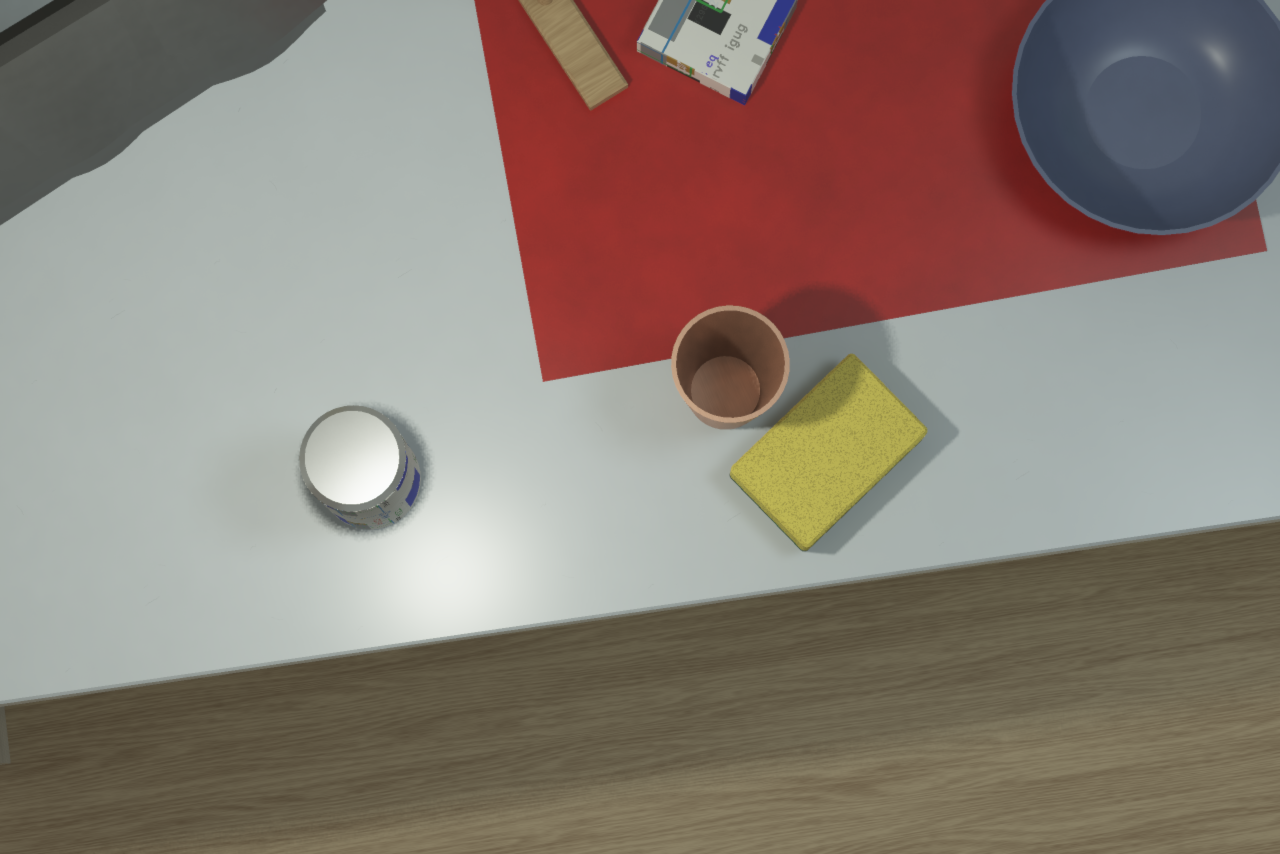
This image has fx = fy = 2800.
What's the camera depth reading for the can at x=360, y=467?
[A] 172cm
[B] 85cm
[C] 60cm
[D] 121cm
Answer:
A
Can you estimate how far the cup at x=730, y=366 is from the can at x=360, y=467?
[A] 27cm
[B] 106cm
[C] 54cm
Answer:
A
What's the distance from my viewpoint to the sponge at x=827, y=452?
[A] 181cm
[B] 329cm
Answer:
A
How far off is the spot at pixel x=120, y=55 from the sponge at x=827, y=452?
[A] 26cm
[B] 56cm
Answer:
B
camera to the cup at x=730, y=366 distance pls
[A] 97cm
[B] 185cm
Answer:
B
